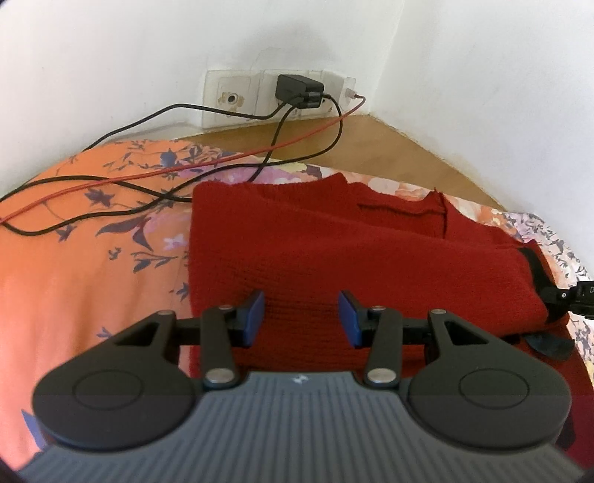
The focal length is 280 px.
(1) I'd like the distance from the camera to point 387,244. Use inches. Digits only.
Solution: 8.9
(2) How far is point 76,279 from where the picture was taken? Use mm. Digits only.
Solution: 158
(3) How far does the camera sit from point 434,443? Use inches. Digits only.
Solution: 1.4
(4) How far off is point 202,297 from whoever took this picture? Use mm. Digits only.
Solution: 156
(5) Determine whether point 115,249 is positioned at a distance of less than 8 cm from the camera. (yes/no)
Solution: No.
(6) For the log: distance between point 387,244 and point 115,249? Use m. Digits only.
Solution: 0.230
